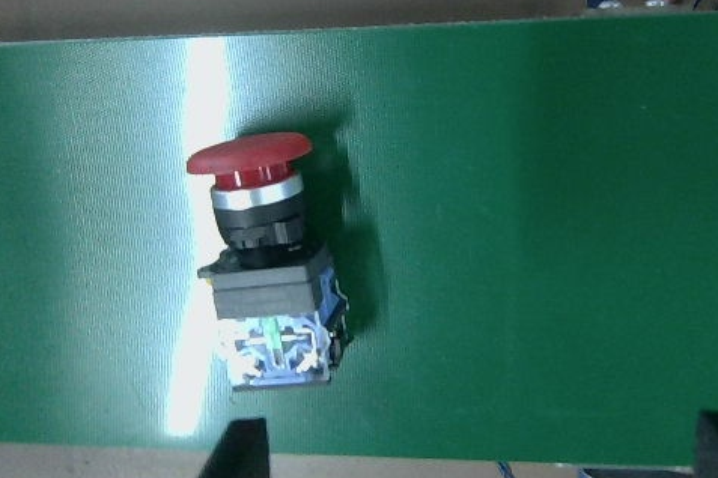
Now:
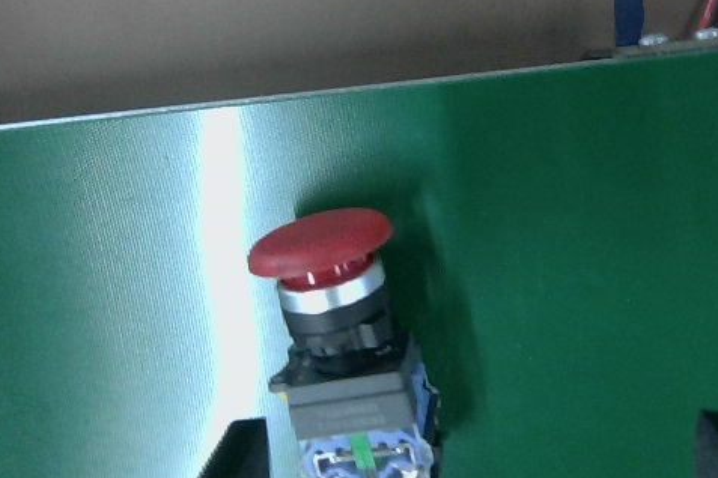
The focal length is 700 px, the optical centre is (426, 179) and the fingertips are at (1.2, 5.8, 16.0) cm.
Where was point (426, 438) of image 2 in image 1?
[327, 327]
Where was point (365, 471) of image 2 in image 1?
[273, 352]
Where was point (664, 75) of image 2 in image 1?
[605, 34]
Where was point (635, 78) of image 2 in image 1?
[576, 36]
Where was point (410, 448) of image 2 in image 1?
[311, 333]
